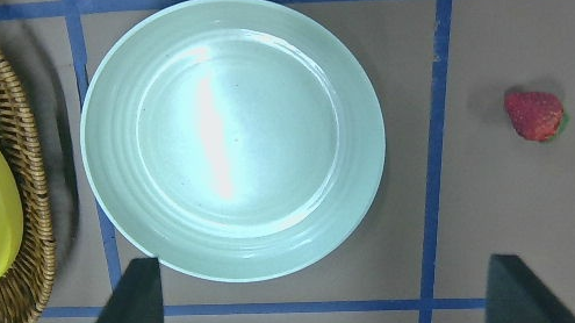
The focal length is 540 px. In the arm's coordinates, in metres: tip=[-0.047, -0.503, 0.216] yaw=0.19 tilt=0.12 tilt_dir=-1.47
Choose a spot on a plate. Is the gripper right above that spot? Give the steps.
Plate: at (232, 123)
Going straight down, the gripper lands at: (311, 95)
Gap right in the image ≈ -0.053 m
Gap up in the image ≈ -0.019 m
Image right, in the arm's axes = (cos(yaw), sin(yaw)) = (cos(0.19), sin(0.19)) = (0.982, 0.189)
Image up, in the arm's axes = (-sin(yaw), cos(yaw)) = (-0.189, 0.982)
Move = gap right × image right + gap up × image up = -0.053 × (0.982, 0.189) + (-0.019) × (-0.189, 0.982) = (-0.048, -0.029) m
New position = tip + move = (-0.047, -0.503) + (-0.048, -0.029) = (-0.095, -0.532) m
Distance to move = √((-0.048)² + (-0.029)²) = 0.056 m
Lined up (within 0.02 m)? 0.056 ≥ 0.02, so no
